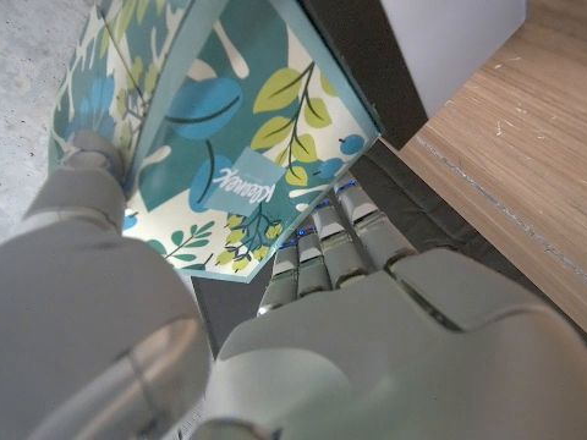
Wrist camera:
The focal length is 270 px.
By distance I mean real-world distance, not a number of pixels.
dist pixel (x=399, y=197) to pixel (x=566, y=127) = 555 millimeters
pixel (x=510, y=263) camera distance = 538 millimeters
pixel (x=553, y=194) camera depth = 225 millimeters
range to pixel (x=566, y=127) = 160 millimeters
d_depth(pixel (x=48, y=78), pixel (x=543, y=268)) = 352 millimeters
larger camera distance pixel (x=528, y=224) or pixel (x=399, y=197) = pixel (x=399, y=197)
Euclidean distance pixel (x=510, y=263) to pixel (x=528, y=224) = 284 millimeters
